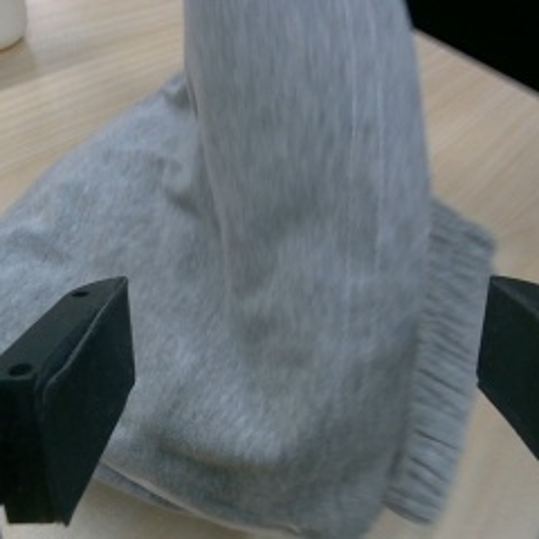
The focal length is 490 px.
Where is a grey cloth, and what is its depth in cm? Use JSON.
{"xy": [266, 337], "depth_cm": 15.1}
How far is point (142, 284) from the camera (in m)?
0.200
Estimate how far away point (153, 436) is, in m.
0.157
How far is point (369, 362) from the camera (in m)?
0.138
